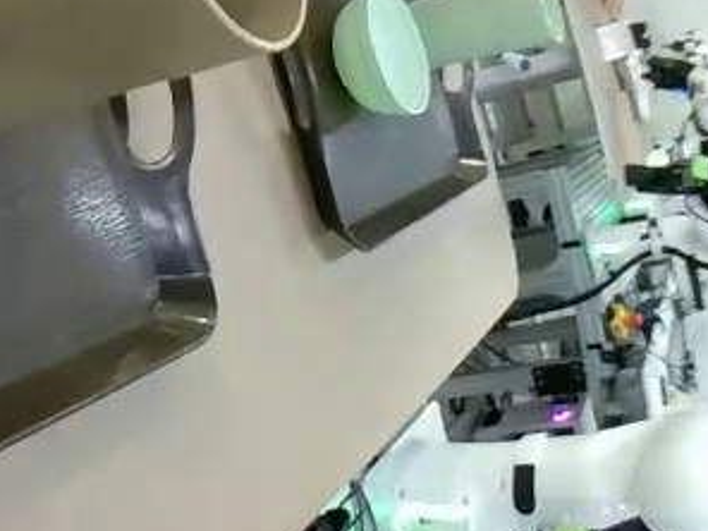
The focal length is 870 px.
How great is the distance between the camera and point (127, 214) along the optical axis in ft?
1.689

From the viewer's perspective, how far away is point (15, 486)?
1.293 ft

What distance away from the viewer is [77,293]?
0.462m

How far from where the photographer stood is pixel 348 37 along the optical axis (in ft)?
2.389

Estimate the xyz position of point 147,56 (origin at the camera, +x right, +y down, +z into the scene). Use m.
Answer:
(-0.076, -0.078, 0.310)

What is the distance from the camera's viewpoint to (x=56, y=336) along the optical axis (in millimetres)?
436

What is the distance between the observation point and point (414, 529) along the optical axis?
0.965 meters

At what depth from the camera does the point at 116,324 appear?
0.484 metres

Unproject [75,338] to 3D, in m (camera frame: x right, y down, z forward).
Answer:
(-0.149, 0.040, 0.448)

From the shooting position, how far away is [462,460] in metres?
0.992

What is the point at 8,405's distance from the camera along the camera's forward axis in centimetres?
38.0
